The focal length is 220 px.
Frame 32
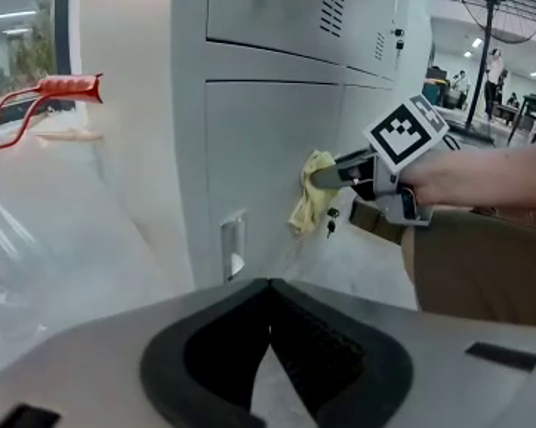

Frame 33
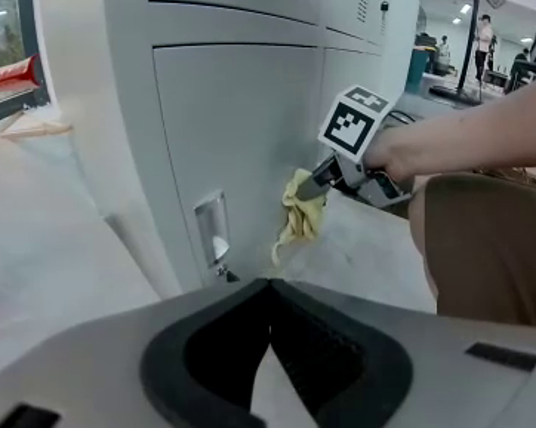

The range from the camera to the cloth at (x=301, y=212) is 41 centimetres.
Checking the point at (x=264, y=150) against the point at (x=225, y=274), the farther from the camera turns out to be the point at (x=225, y=274).
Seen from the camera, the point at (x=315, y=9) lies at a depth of 23 centimetres.
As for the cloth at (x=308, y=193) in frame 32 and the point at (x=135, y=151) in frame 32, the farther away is the cloth at (x=308, y=193) in frame 32.
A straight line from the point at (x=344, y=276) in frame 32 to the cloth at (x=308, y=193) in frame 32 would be 37 centimetres long.
